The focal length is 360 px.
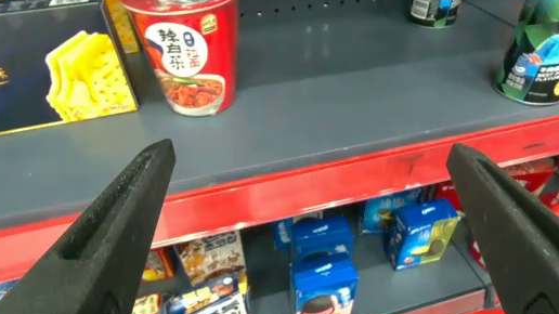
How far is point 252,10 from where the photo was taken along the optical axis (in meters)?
0.48

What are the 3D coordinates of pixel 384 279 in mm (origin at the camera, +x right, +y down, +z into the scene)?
(193, 228, 649)

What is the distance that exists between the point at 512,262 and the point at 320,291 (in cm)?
46.2

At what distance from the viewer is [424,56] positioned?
0.42 meters

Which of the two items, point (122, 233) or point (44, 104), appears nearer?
point (122, 233)

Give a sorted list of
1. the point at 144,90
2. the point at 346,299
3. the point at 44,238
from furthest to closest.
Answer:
the point at 346,299, the point at 144,90, the point at 44,238

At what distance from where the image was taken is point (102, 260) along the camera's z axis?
0.258ft

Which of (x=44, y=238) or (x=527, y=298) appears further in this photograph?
(x=44, y=238)

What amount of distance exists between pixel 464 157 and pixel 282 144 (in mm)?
192

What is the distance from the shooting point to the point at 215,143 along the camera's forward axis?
0.31 metres

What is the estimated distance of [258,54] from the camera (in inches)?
17.20

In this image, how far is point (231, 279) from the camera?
0.49 m

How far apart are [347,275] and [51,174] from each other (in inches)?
15.82

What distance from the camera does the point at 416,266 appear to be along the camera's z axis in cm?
66.9

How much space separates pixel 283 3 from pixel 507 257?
0.46m

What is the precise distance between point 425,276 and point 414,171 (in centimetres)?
42.7

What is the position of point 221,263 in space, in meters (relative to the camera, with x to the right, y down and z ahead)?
(-0.103, 0.188, 0.618)

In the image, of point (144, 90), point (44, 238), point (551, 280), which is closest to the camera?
point (551, 280)

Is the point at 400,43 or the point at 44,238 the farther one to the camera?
the point at 400,43

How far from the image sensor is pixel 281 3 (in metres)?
0.49

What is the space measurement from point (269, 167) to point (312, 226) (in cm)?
32.6

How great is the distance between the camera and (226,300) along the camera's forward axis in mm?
466

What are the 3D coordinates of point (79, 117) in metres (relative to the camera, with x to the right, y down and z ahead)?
(-0.193, -0.038, 0.344)
